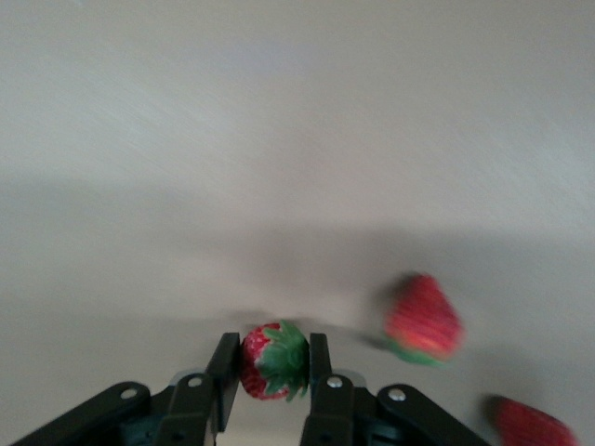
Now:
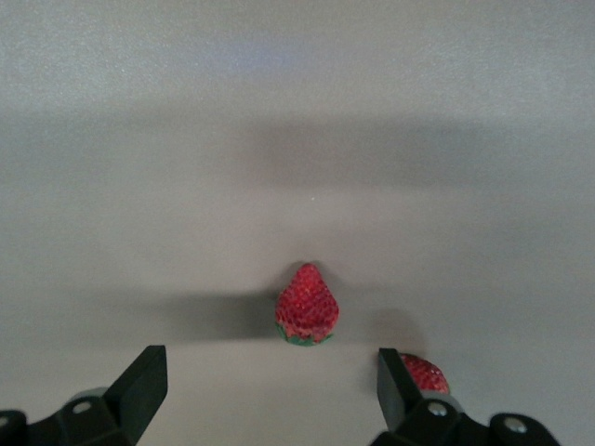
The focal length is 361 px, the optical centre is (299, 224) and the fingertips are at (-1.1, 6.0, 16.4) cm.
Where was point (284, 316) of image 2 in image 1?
[402, 323]
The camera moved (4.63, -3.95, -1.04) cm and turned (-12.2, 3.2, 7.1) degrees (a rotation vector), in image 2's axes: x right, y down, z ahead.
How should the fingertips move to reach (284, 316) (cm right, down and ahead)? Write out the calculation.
Match in image 1: (402, 323)
Lens distortion: small
Corrected for the turn = (402, 323) rotated by (12.2, -3.2, -7.1) degrees = (384, 232)
Shift in x = 384 - 284 = 100 px
Pixels from centre = 384 - 299 = 85 px
Depth = (focal length * move right - pixels from centre * move ahead) / shift = (361 * 4.63 - 85 * (-1.04)) / 100 = (1671.43 - (-88.4)) / 100 = 1759.83 / 100 = 17.6 cm
Right of the camera = (x - centre x) * depth / focal length = (284 - 299) * 17.6 / 361 = -0.7 cm
Down from the camera = (y - centre y) * depth / focal length = (316 - 224) * 17.6 / 361 = 4.5 cm
From the fingertips = (right, down, depth) - fingertips = (-0.7, 4.5, 17.6) - (-1.1, 6.0, 16.4) = (0.4, -1.5, 1.2) cm
Would closing now pinch that exact spot? maybe
